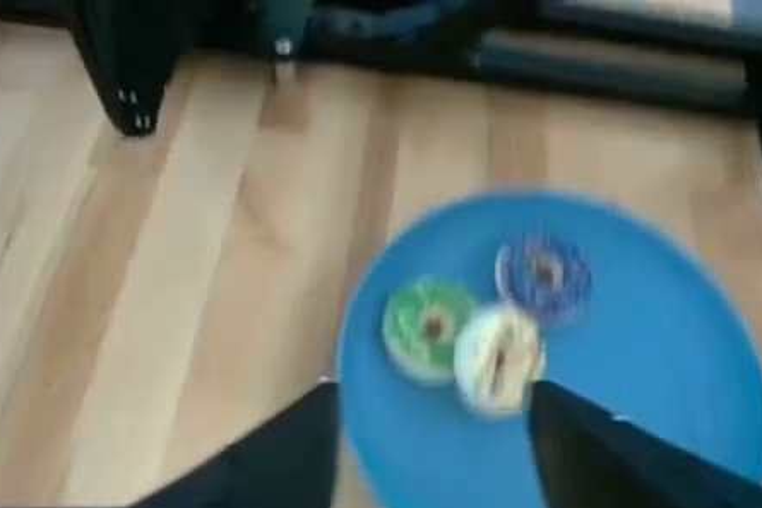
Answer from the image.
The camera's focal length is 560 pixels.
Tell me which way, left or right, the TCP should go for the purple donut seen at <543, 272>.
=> The side of the gripper that the purple donut seen at <543, 272> is on is the right.
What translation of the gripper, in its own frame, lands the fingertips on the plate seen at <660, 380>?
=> Measured from the fingertips in the tool frame, the plate seen at <660, 380> lies 12.1 cm right, 6.8 cm down and 14.6 cm forward.
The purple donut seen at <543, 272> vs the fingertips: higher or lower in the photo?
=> The purple donut seen at <543, 272> is higher in the photo.
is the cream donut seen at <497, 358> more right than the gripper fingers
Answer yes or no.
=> Yes.
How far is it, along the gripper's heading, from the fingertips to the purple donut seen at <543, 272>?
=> Measured along the approach axis, the fingertips are short of the purple donut seen at <543, 272> by 16.4 cm.
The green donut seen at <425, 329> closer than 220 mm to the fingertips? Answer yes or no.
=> Yes.
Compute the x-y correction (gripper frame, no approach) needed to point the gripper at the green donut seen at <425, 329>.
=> The sideways and vertical offset from the gripper's axis to the green donut seen at <425, 329> is 0.6 cm right and 3.9 cm down.
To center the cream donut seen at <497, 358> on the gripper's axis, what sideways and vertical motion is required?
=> The sideways and vertical offset from the gripper's axis to the cream donut seen at <497, 358> is 3.7 cm right and 4.7 cm down.
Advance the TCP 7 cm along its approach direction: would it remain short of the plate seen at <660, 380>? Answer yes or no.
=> Yes.
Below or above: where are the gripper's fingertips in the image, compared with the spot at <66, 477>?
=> In the image, the gripper's fingertips are above the spot at <66, 477>.
